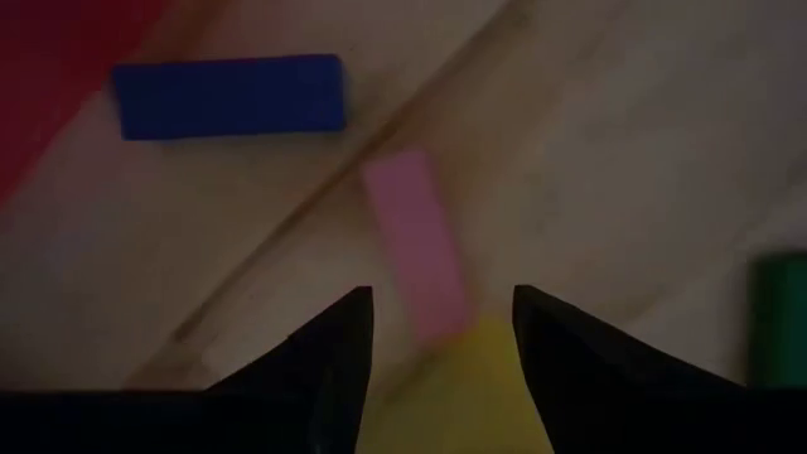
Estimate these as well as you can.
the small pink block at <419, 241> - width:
0.03 m
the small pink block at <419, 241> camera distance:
0.16 m
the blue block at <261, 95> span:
0.08 m
